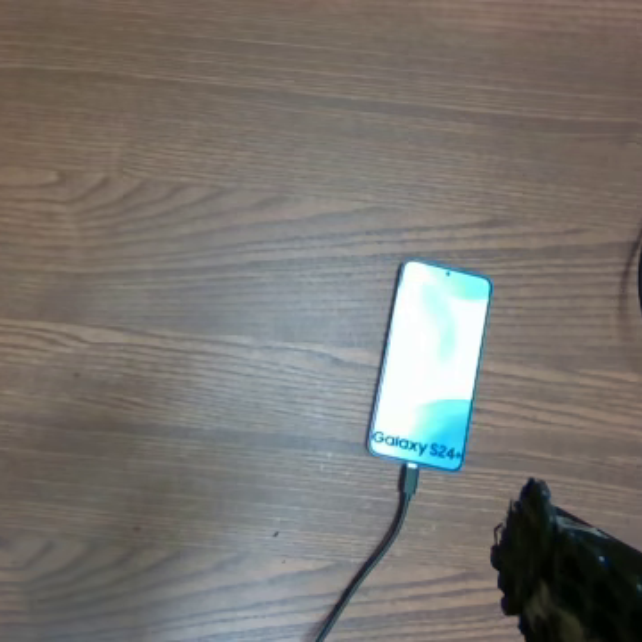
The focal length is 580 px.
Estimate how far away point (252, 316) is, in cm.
45.8
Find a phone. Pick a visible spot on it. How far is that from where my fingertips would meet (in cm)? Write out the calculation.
Where the fingertips would meet: pixel (232, 527), depth ≈ 9.5 cm
Phone: pixel (437, 329), depth ≈ 45.7 cm
Ahead = object depth - fingertip depth = 45.7 - 9.5 = 36.2 cm
Right of the fingertips ≈ 15.8 cm
Down from the fingertips ≈ -2.8 cm
Straight-line distance = √(ahead² + right² + down²) = √(36.2² + 15.8² + (-2.8)²) = 39.6 cm
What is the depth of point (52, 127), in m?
0.470
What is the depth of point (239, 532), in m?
0.435
